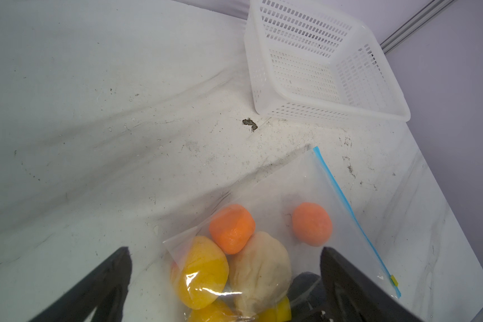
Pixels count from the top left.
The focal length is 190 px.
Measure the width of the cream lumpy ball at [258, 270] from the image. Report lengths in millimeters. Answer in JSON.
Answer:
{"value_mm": 80}
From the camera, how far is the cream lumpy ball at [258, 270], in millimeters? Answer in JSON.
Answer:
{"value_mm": 208}
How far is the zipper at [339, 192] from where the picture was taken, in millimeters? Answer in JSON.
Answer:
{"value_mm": 383}
